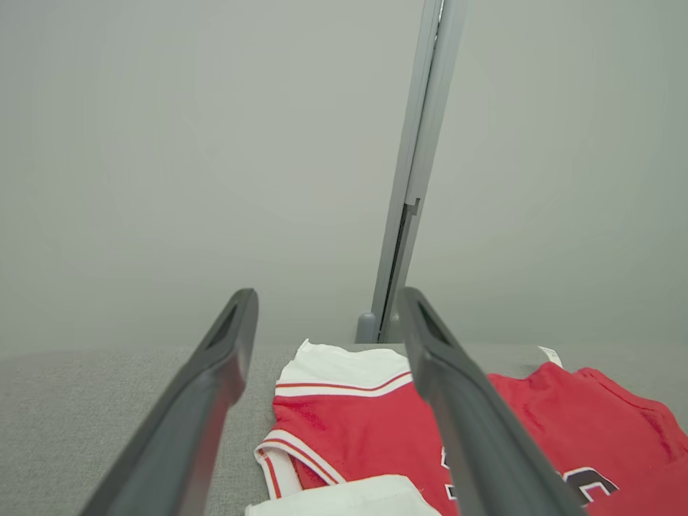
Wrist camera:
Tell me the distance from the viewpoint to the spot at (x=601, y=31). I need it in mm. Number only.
649
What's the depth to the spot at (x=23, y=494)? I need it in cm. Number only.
22.1
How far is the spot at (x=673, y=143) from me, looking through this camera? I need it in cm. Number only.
76.1
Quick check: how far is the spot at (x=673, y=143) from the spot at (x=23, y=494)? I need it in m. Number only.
1.161
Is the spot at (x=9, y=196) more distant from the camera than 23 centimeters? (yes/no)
yes
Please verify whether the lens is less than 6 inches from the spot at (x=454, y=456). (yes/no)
yes
